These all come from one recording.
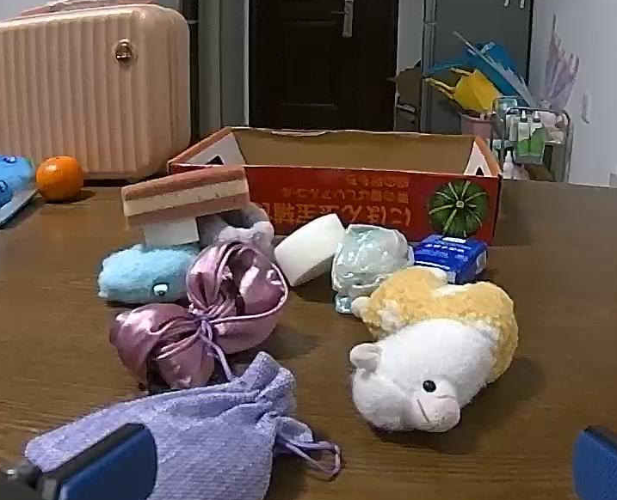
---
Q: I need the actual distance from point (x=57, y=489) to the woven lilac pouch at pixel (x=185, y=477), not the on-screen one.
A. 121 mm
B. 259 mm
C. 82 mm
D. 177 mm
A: D.
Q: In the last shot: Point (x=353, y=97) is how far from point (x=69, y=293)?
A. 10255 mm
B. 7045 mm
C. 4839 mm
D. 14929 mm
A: C.
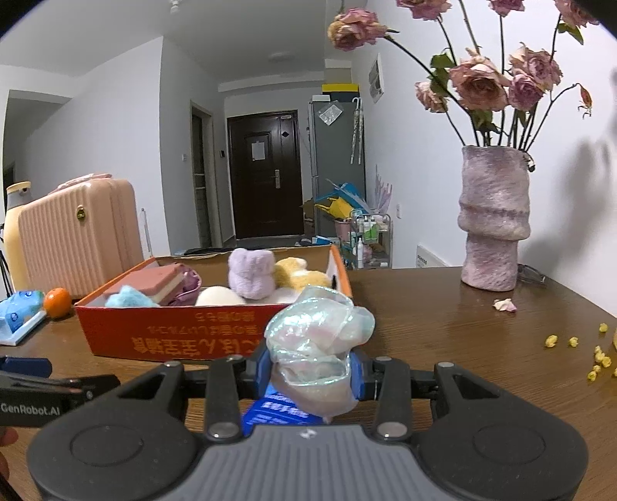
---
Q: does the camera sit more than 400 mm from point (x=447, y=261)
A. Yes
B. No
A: A.
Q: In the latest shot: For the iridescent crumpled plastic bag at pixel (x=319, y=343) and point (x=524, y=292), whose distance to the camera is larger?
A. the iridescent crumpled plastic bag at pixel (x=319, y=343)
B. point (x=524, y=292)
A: B.
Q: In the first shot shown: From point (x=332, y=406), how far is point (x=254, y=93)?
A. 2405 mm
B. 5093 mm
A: B.
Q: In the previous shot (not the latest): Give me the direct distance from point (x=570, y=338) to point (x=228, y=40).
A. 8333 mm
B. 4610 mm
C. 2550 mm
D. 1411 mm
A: B.
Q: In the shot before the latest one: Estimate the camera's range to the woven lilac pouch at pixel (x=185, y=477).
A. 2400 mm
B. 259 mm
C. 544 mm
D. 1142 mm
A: B.
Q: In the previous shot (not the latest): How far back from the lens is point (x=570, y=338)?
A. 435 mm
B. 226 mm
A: A.
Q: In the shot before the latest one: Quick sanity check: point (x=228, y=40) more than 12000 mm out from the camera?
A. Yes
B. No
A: B.
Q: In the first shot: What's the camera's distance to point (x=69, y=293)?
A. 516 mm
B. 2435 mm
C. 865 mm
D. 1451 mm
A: A.
